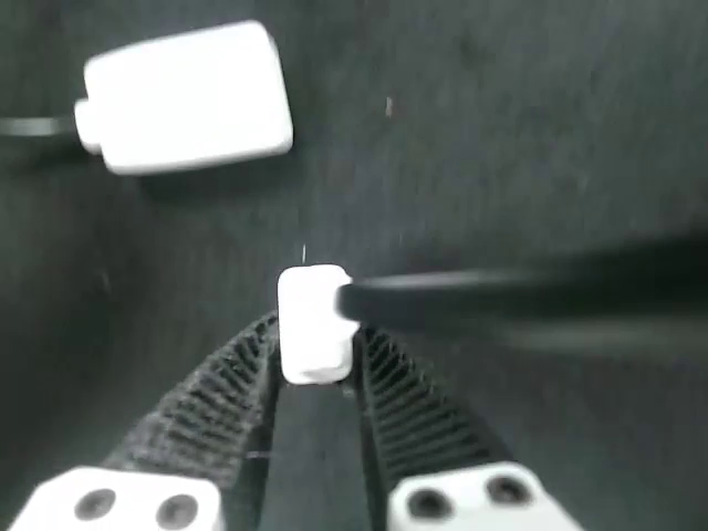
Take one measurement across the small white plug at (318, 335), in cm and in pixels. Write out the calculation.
Actual span ~ 2.8 cm
Edge pixels: (316, 266), (321, 384)
Apparent span = sqrt((321 - 316)**2 + (384 - 266)**2) = 118 px
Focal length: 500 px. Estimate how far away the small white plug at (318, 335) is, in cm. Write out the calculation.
Distance = focal length * actual span / apparent span = 500 * 2.8 / 118 = 11.9 cm
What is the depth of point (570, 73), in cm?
14.2
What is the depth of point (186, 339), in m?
0.155
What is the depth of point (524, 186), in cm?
14.6
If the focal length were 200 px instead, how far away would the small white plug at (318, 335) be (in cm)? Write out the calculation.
Distance = focal length * actual span / apparent span = 200 * 2.8 / 118 = 4.7 cm
